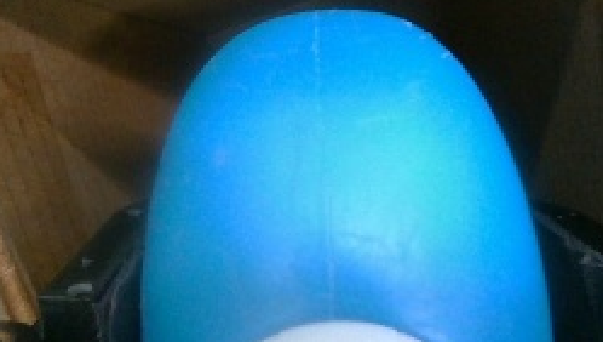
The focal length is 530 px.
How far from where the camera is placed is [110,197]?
4.08 inches

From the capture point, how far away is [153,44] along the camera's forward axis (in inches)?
5.81

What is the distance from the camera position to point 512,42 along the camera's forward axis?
0.128 meters

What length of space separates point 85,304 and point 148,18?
0.339 feet

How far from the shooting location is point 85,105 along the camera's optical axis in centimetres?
10.3

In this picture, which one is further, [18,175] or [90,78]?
[90,78]

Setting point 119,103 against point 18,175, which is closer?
point 18,175

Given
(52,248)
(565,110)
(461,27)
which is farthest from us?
(461,27)

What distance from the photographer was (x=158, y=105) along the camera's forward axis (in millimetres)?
141

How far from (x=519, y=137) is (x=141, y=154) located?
0.094m

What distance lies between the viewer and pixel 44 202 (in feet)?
0.271

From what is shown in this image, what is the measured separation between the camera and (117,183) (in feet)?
0.355

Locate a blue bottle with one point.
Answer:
(342,183)

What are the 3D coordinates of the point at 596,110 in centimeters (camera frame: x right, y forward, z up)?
(5.1, 9.1, 1.0)

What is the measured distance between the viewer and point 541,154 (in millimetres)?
122

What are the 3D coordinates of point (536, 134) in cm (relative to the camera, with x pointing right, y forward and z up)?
(5.4, 12.2, 0.8)
